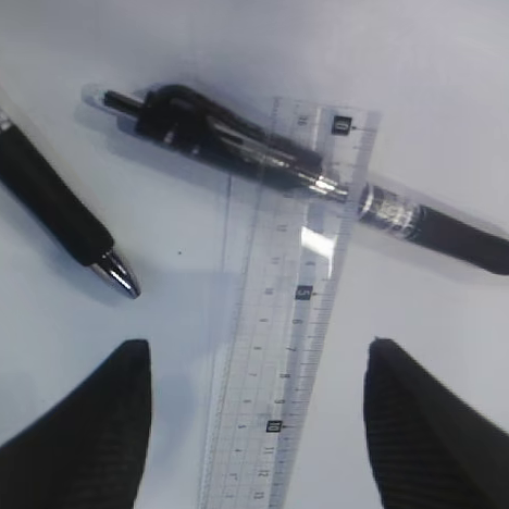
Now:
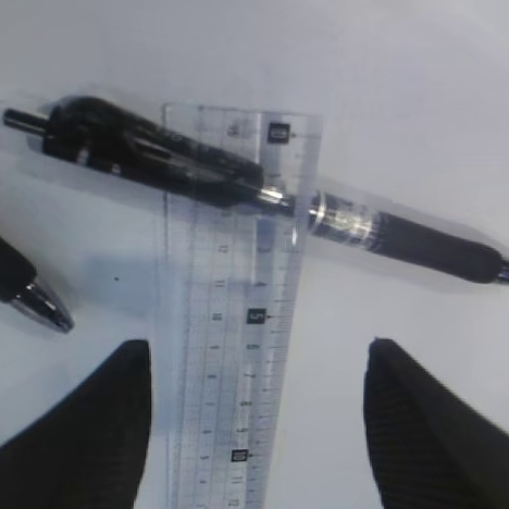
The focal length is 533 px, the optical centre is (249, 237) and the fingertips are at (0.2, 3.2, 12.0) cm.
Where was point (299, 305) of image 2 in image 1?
[341, 286]
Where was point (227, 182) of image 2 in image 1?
[290, 168]
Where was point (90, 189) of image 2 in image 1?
[168, 169]
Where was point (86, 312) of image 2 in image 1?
[153, 281]
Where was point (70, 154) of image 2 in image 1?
[158, 135]
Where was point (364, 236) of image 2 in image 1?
[404, 225]
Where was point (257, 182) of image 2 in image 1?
[316, 169]
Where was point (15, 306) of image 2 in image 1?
[94, 270]
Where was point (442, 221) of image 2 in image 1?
[471, 216]
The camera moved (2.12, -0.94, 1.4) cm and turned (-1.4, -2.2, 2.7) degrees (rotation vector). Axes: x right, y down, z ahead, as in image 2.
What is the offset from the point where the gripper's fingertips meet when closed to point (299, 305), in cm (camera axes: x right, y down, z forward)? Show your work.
In image 1: (341, 286)
Lens distortion: small
Without the rotation = (341, 286) rotated by (1.4, 2.2, -2.7) degrees = (364, 268)
Parallax in x = 364 - 299 = 65 px
Pixels from centre = 364 - 249 = 115 px
Depth = (focal length · move right - pixels from centre · move ahead) / parallax = (533 · 2.12 - 115 · 1.4) / 65 = (1129.96 - 161) / 65 = 968.96 / 65 = 14.9 cm
Right of the camera = (x - centre x) · depth / focal length = (299 - 249) · 14.9 / 533 = 1.4 cm
Down from the camera = (y - centre y) · depth / focal length = (305 - 237) · 14.9 / 533 = 1.9 cm
From the fingertips = (right, down, depth) - fingertips = (1.4, 1.9, 14.9) - (0.2, 3.2, 12.0) = (1.2, -1.3, 2.9) cm
Between the fingers? no
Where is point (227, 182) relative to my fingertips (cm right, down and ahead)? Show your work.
In image 1: (290, 168)
Lens distortion: small
Without the rotation = (290, 168) rotated by (1.4, 2.2, -2.7) degrees = (307, 152)
Parallax in x = 307 - 227 = 80 px
Pixels from centre = 307 - 249 = 58 px
Depth = (focal length · move right - pixels from centre · move ahead) / parallax = (533 · 2.12 - 58 · 1.4) / 80 = (1129.96 - 81.2) / 80 = 1048.76 / 80 = 13.1 cm
Right of the camera = (x - centre x) · depth / focal length = (227 - 249) · 13.1 / 533 = -0.5 cm
Down from the camera = (y - centre y) · depth / focal length = (182 - 237) · 13.1 / 533 = -1.4 cm
From the fingertips = (right, down, depth) - fingertips = (-0.5, -1.4, 13.1) - (0.2, 3.2, 12.0) = (-0.7, -4.6, 1.1) cm
Between the fingers? no
